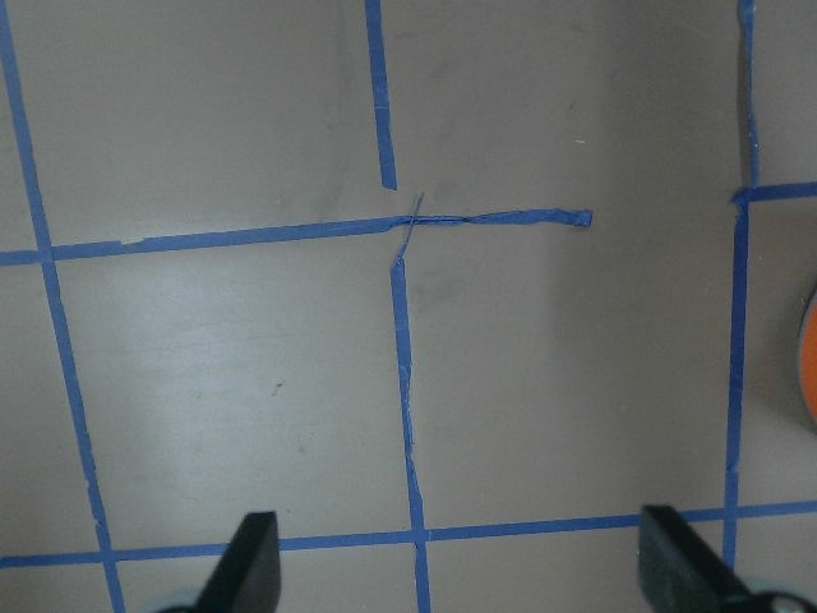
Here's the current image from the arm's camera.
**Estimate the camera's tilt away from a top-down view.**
13 degrees

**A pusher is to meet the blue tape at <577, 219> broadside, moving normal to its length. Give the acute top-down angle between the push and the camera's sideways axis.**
81 degrees

